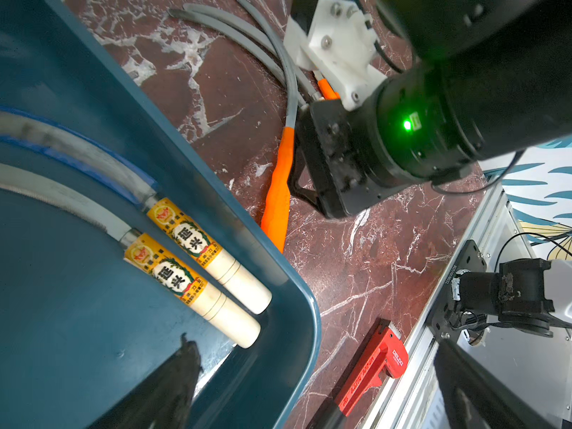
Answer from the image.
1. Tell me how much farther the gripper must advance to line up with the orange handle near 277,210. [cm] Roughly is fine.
About 17 centimetres
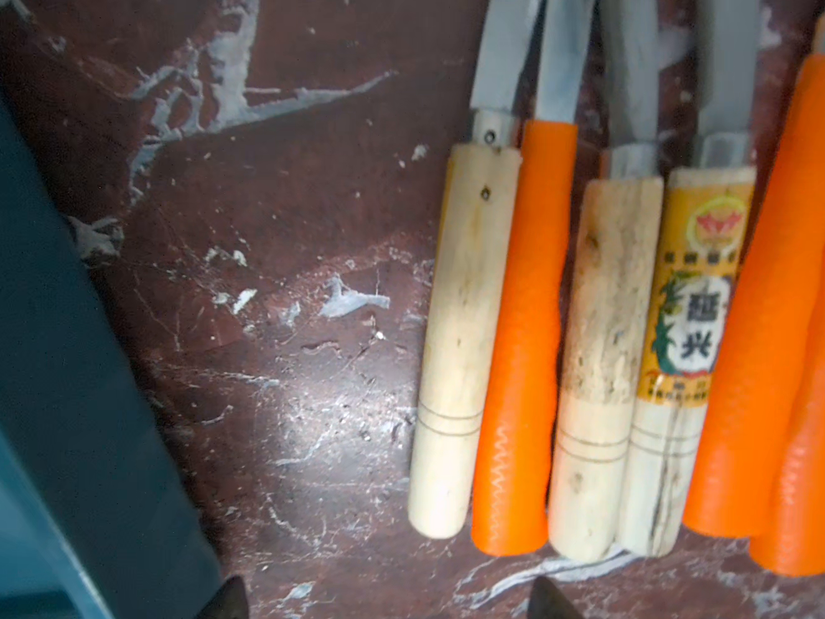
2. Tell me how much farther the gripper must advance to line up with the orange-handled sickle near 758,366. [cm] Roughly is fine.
About 6 centimetres
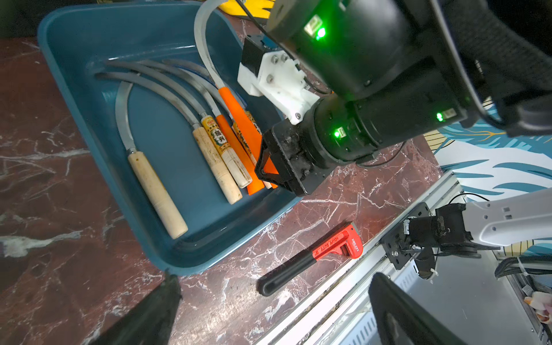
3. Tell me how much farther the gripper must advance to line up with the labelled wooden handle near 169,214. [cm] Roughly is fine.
About 15 centimetres
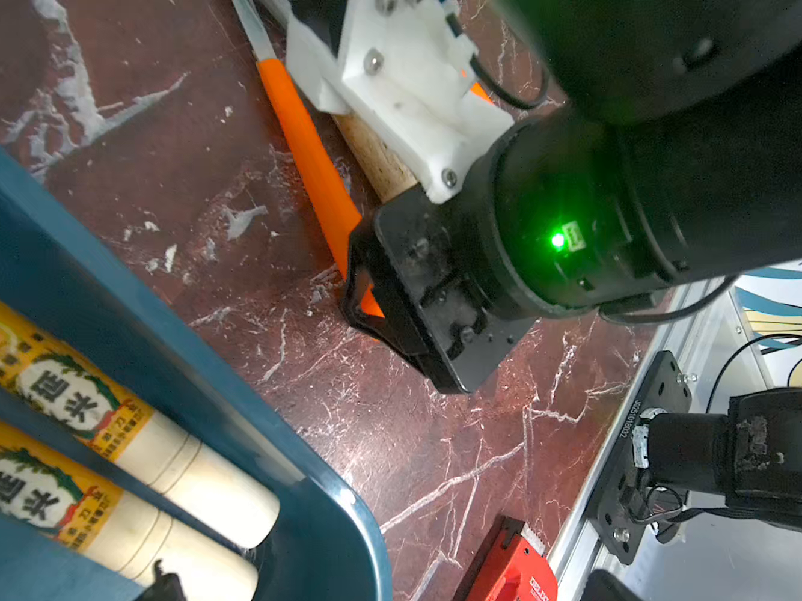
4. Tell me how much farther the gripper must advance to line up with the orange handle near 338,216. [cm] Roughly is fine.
About 16 centimetres
